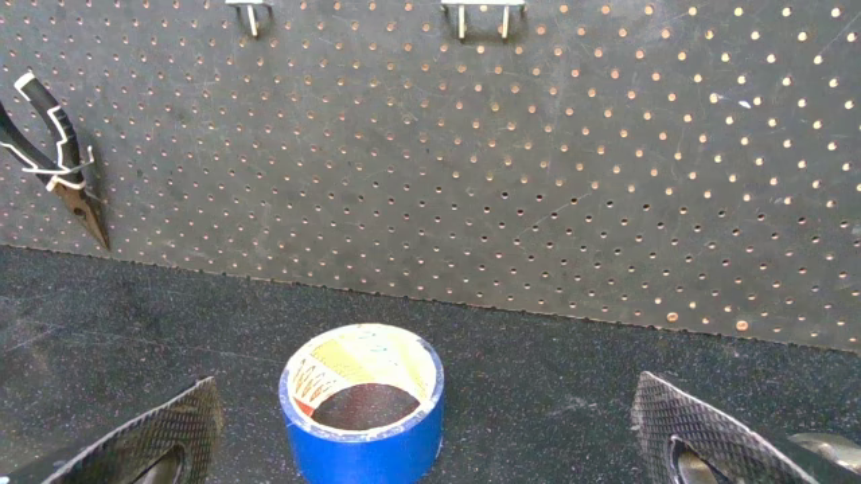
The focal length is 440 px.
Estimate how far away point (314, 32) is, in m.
0.317
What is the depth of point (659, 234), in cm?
32.9
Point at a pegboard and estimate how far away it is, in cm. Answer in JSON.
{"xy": [589, 168], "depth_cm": 31.8}
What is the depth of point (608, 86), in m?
0.293
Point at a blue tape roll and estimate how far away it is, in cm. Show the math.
Location: (384, 455)
Edges: (281, 404), (441, 404)
Apparent size = 441 - 281 = 160 px
Real size: about 8.6 cm
Depth = focal length * real size / apparent size = 440 * 8.6 / 160 = 23.6 cm
